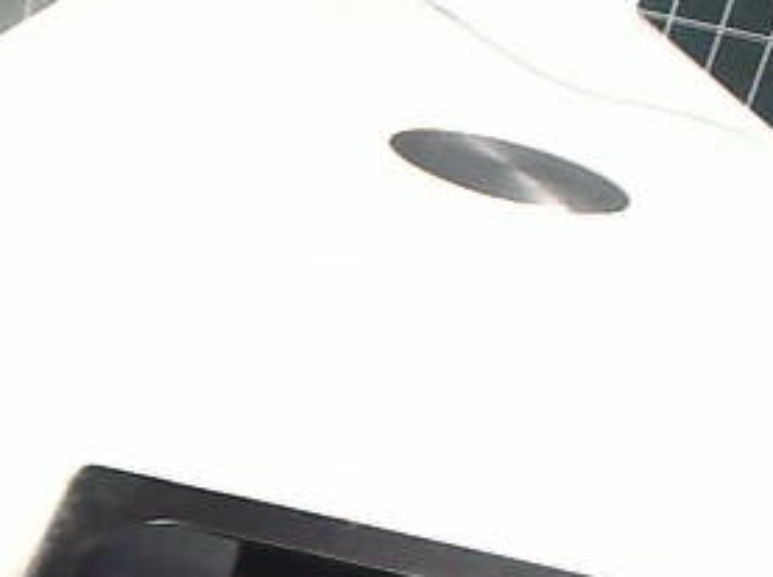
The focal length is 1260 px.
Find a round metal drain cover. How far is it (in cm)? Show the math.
Pixel: (512, 171)
Edge pixels: (390, 143), (627, 198)
Apparent span = √((627 - 390)² + (198 - 143)²) = 243 px
Actual span ≈ 16.3 cm
Depth = focal length × actual span / apparent span = 1260 × 16.3 / 243 = 84.5 cm
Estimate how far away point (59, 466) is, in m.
0.395
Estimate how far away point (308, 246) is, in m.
0.636
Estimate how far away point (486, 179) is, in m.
0.819
